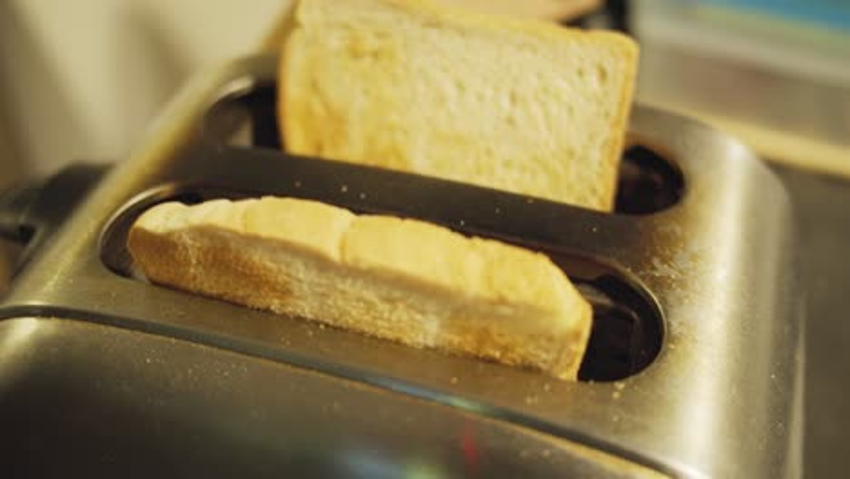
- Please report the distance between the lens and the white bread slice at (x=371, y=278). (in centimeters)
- Roughly 28.5cm from the viewpoint.
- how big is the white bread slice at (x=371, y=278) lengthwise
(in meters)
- I'd guess 0.104m.
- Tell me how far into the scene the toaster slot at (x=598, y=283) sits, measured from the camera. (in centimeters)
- 31.7cm from the camera.
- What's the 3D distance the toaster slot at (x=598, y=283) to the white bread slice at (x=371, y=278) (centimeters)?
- About 6.4cm apart.
